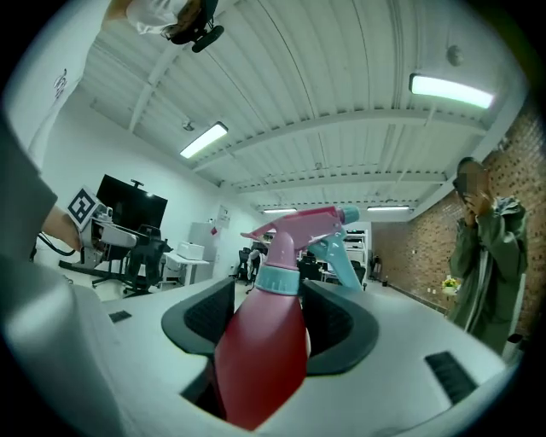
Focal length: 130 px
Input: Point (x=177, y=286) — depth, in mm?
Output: 2072 mm.
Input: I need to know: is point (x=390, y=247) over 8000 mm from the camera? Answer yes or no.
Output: no
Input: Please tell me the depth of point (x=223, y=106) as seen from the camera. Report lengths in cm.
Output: Close to 132 cm.
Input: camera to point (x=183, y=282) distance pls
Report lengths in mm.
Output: Somewhere near 2181 mm.
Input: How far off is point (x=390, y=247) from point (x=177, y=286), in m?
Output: Estimated: 6.25 m.
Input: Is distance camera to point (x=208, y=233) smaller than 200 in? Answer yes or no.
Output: yes
